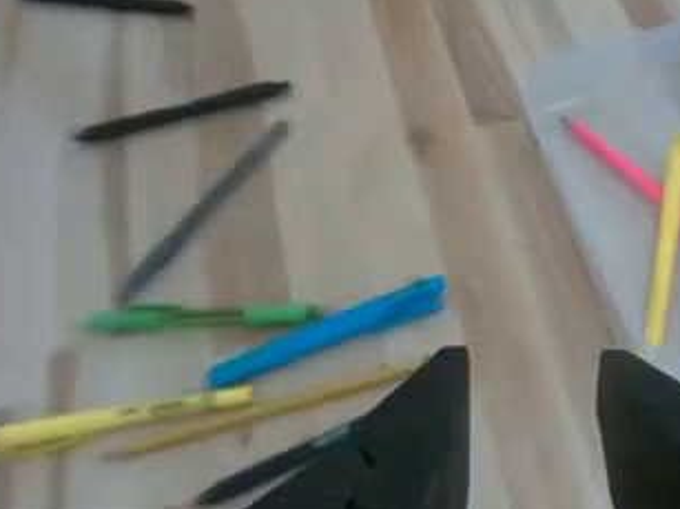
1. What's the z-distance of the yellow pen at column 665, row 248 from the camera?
37.8 cm
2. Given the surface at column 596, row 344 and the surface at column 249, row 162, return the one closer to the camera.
The surface at column 596, row 344
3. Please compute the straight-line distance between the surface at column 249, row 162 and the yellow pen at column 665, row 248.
26.0 cm
